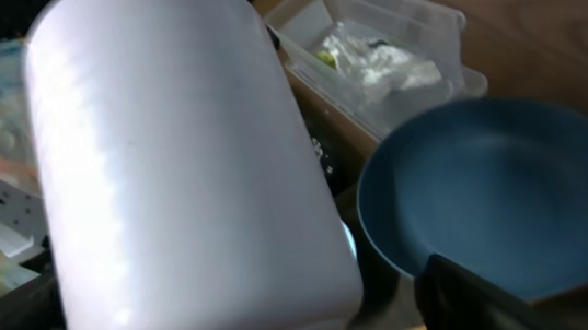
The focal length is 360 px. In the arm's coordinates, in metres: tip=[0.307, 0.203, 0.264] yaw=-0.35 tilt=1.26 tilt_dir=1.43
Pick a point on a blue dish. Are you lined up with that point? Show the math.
Blue dish: pixel (480, 193)
Going straight down, the gripper lands at: (248, 288)
Offset right in the image ≈ 0.093 m
Offset up in the image ≈ 0.173 m
Image right, in the arm's axes = (cos(yaw), sin(yaw)) = (cos(-0.35), sin(-0.35)) = (0.939, -0.343)
Image up, in the arm's axes = (-sin(yaw), cos(yaw)) = (0.343, 0.939)
Move = offset right × image right + offset up × image up = 0.093 × (0.939, -0.343) + 0.173 × (0.343, 0.939) = (0.147, 0.131) m
New position = tip + move = (0.307, 0.203) + (0.147, 0.131) = (0.454, 0.334) m
Distance to move = √(0.147² + 0.131²) = 0.197 m
Lined up (within 0.02 m)? 0.197 ≥ 0.02, so no
